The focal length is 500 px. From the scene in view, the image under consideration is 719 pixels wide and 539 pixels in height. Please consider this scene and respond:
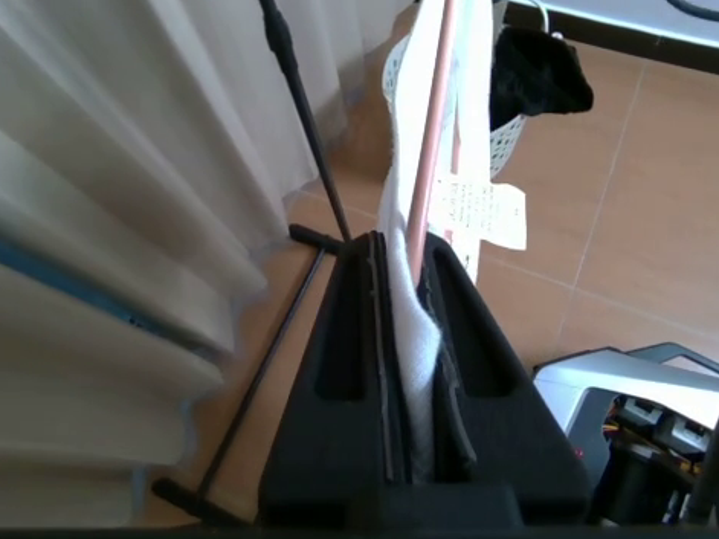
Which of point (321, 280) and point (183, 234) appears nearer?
point (183, 234)

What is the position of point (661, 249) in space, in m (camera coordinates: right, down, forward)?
(0.808, -0.053, 1.316)

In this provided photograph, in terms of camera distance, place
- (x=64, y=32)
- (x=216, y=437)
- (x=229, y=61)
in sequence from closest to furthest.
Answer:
(x=64, y=32) < (x=229, y=61) < (x=216, y=437)

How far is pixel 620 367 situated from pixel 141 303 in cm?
96.6

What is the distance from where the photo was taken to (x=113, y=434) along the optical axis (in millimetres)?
1007

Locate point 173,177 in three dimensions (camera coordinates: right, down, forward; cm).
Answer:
(-37.9, -18.6, 100.2)

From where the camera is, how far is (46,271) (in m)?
0.807

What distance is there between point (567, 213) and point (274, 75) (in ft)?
2.876

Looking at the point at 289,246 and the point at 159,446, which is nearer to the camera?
the point at 159,446

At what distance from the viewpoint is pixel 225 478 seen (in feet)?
4.165

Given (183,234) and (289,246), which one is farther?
(289,246)

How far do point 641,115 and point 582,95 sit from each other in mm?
482

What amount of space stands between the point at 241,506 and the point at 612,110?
154.5cm

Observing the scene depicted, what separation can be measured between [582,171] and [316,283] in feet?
2.756

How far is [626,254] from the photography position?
132.8 centimetres

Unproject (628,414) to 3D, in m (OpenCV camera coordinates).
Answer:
(0.560, 0.303, 1.024)

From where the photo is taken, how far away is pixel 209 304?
130.6 centimetres

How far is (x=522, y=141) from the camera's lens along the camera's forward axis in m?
1.514

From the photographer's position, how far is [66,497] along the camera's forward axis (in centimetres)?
97.2

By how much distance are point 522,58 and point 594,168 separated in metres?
0.452

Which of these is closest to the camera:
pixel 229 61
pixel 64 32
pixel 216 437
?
pixel 64 32

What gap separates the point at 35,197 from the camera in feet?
2.344

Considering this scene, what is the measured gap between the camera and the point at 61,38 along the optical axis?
0.674 metres
